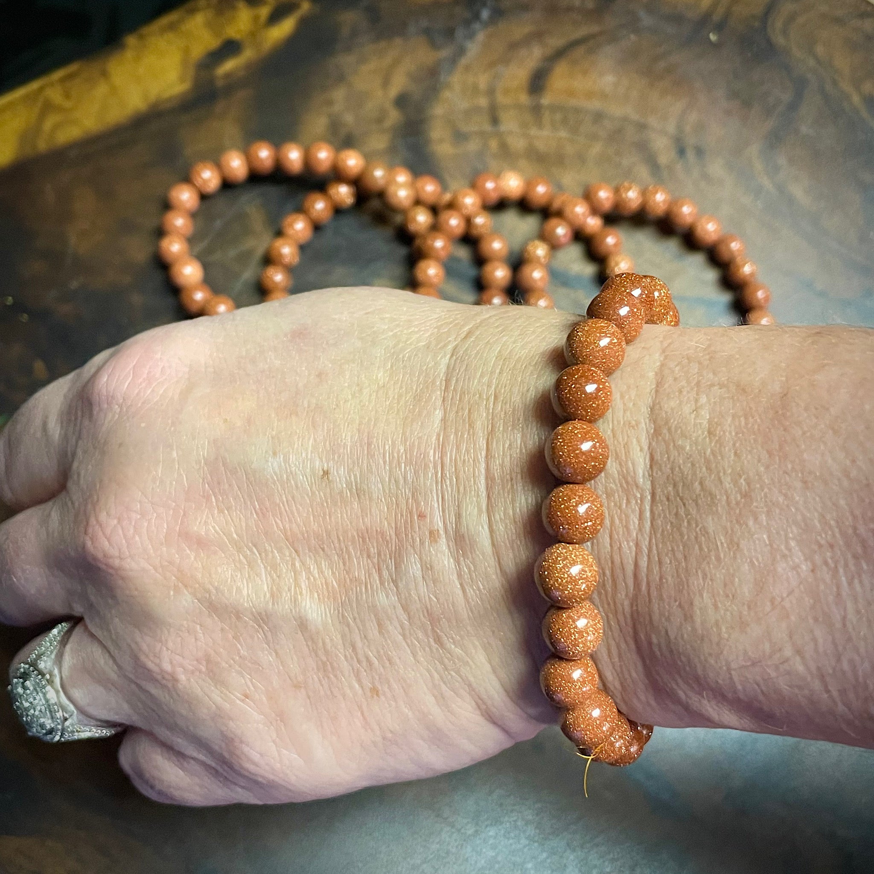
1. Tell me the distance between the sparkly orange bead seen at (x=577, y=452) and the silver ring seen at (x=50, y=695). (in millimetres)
99 mm
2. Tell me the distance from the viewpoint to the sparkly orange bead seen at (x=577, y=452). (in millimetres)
167 mm
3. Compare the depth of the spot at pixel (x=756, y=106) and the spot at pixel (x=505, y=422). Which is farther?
The spot at pixel (x=756, y=106)
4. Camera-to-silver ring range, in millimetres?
201 mm
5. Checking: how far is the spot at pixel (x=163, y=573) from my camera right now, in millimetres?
192 mm
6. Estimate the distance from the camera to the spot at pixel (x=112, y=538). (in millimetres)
193 mm
